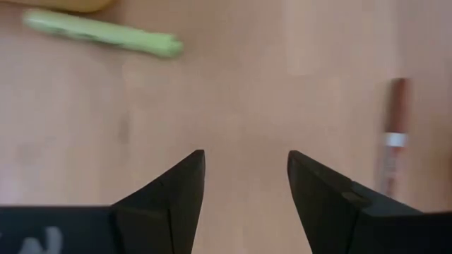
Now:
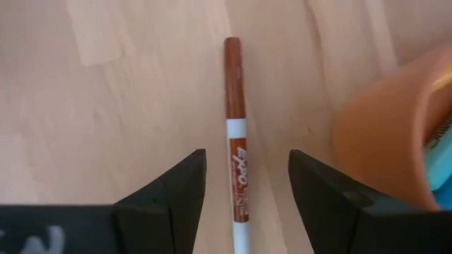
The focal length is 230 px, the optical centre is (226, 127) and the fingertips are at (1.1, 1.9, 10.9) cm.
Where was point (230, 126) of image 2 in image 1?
[393, 137]
